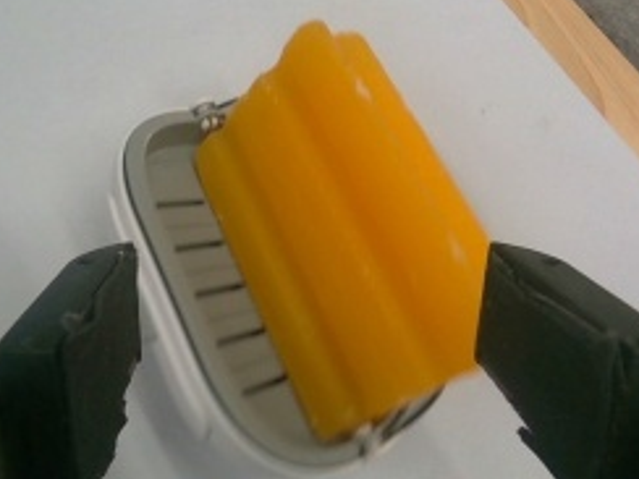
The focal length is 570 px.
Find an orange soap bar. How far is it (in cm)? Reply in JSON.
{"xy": [349, 223], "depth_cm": 18.0}
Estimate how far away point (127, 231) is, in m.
0.19
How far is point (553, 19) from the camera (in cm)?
30.8
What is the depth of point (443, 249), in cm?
17.0
